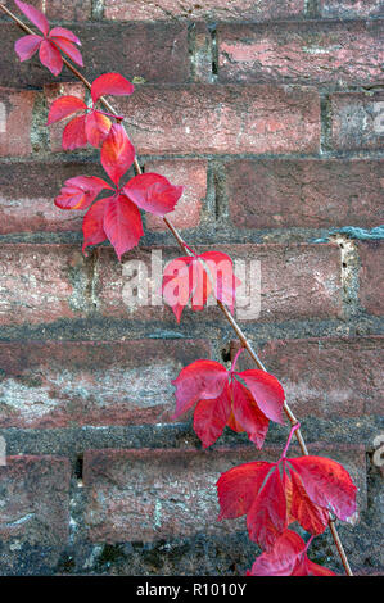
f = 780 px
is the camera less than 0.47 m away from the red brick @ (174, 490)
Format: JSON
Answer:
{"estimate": false}
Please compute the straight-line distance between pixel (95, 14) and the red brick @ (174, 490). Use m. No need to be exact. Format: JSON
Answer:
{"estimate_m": 0.40}
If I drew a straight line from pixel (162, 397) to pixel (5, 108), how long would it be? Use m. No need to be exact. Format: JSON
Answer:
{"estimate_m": 0.27}
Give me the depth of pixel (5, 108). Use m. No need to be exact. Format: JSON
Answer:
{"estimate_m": 0.64}
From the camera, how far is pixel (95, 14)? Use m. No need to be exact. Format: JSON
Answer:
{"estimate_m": 0.66}
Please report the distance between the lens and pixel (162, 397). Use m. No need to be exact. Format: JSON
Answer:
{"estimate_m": 0.62}
